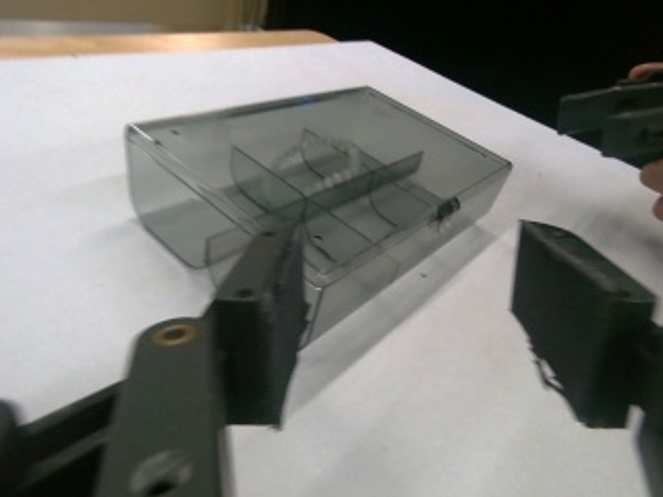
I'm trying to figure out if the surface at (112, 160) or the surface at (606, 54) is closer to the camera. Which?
the surface at (112, 160)
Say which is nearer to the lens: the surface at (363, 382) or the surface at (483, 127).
the surface at (363, 382)
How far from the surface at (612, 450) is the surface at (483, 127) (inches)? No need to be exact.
14 in
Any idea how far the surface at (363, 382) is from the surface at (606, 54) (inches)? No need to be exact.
35 in
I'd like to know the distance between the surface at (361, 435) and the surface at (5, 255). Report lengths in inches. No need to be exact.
7 in
